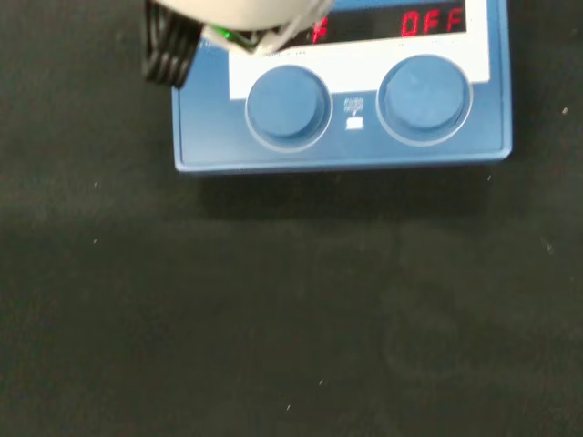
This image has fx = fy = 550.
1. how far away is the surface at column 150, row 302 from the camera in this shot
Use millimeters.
About 274 millimeters
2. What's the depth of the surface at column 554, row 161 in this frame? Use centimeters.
About 27.2 centimeters
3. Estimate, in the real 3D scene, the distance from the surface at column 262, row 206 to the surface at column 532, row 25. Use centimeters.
About 17.2 centimeters
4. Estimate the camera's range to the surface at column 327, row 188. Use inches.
About 11.1 inches
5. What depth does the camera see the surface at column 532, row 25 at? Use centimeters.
About 29.7 centimeters
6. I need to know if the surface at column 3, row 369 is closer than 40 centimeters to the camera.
Yes
